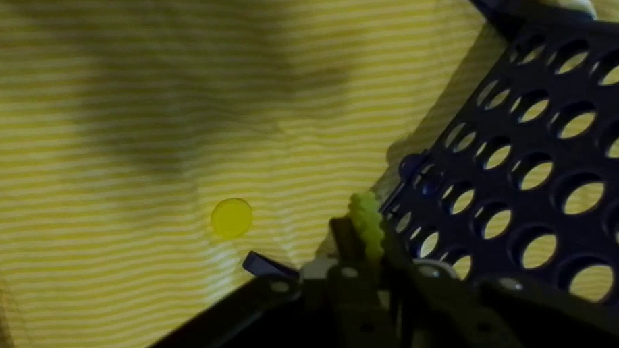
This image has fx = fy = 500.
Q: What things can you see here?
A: A striped yellow cloth, a small yellow disc, a dark board full of round holes, and a dark gripper with a yellow-green tip.
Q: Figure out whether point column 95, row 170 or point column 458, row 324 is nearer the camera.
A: point column 458, row 324
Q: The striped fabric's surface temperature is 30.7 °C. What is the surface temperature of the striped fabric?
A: 30.7 °C
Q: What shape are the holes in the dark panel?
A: Round
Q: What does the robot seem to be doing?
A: Possibly picking up a small disc
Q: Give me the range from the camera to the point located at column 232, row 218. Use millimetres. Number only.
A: 368
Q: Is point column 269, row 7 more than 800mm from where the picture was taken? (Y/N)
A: N
